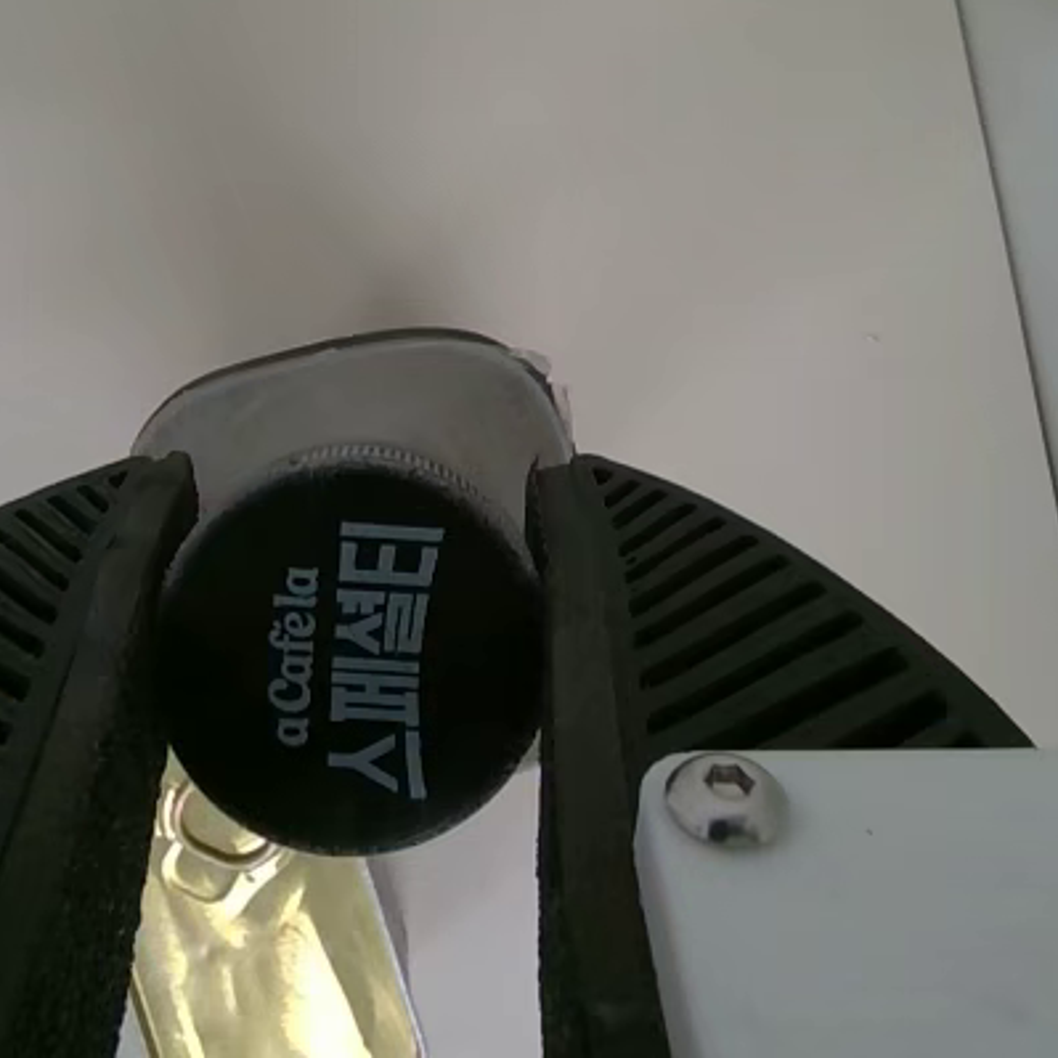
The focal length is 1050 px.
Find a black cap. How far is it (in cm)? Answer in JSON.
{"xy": [351, 613], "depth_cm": 9.1}
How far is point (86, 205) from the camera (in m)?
0.26
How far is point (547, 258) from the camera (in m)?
0.26
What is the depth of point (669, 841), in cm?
6.1
